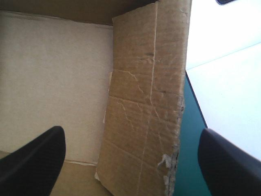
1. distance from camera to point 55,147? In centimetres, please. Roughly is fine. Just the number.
11
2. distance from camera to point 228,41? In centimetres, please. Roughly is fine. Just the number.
26
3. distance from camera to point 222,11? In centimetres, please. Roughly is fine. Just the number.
26
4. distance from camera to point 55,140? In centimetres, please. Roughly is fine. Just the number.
11
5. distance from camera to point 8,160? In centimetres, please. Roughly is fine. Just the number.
8
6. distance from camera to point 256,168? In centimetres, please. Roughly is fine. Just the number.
8
